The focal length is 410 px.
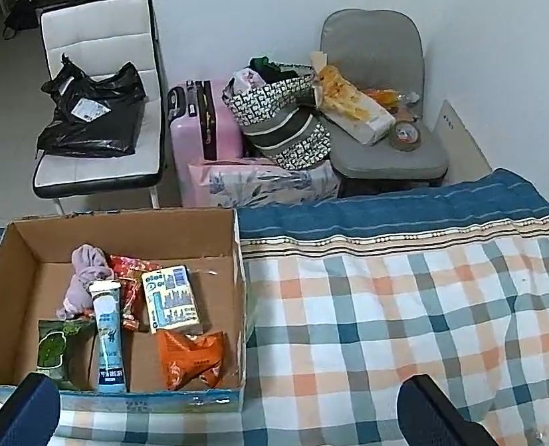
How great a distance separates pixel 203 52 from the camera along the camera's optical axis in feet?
4.517

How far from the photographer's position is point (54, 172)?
3.867 feet

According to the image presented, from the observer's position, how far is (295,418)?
473 mm

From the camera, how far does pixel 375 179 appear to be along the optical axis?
1.317m

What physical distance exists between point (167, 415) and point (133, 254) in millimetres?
253

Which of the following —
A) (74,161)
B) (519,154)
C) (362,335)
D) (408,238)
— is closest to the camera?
(362,335)

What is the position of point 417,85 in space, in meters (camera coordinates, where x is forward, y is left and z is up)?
(1.423, -0.546, 0.521)

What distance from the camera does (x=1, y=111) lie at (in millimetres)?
2168

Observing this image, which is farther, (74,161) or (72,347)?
(74,161)

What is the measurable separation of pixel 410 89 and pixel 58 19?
1282 millimetres

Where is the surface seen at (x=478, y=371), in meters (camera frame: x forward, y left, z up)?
(0.524, -0.308, -0.209)

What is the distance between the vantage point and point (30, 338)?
50.4cm

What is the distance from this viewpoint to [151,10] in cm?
120.9

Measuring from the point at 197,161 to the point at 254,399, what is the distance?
978 millimetres

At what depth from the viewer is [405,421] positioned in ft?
0.351

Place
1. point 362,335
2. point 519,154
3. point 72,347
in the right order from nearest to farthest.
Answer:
point 72,347
point 362,335
point 519,154

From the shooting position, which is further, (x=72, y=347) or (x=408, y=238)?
(x=408, y=238)

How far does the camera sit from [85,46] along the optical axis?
122.9 centimetres

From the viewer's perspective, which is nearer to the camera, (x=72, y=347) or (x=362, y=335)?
(x=72, y=347)

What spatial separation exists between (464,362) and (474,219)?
27.6 centimetres

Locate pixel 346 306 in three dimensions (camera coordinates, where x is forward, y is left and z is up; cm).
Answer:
(58.6, -10.7, -12.0)

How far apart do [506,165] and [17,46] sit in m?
3.657

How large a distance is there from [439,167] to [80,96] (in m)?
1.243
